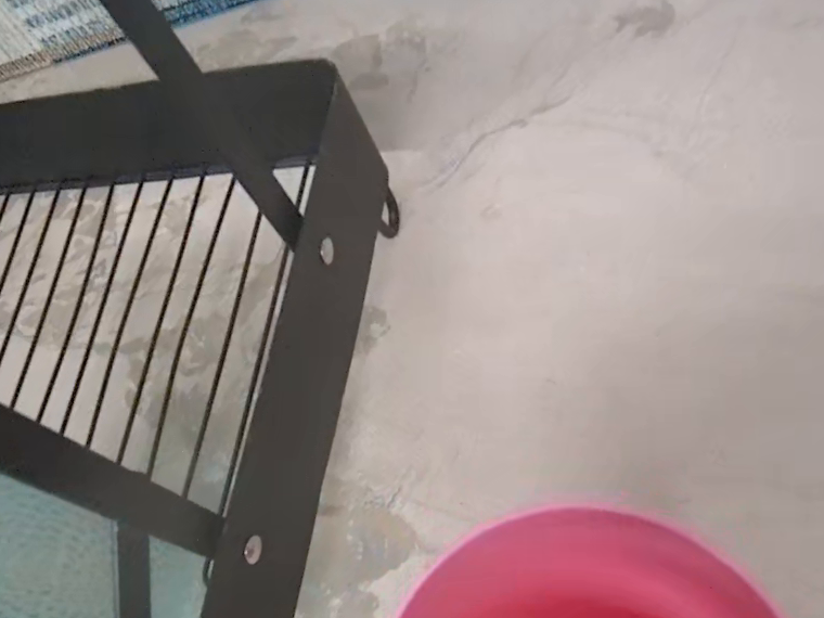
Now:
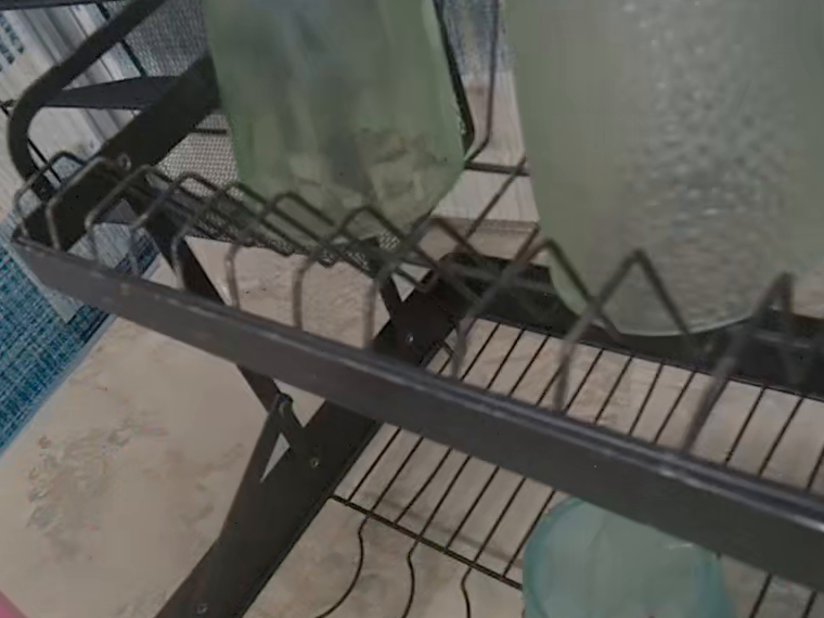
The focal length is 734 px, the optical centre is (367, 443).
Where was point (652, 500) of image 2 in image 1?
moved
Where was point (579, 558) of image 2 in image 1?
out of view
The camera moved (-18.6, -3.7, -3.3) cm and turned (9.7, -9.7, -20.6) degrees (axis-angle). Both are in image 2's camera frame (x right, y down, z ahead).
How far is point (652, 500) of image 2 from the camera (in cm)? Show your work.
In image 1: it moved, so can't triangulate
Depth by eye ≈ 12.1 cm
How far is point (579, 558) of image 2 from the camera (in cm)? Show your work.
In image 1: out of view, so can't triangulate
Depth by eye ≈ 23.1 cm
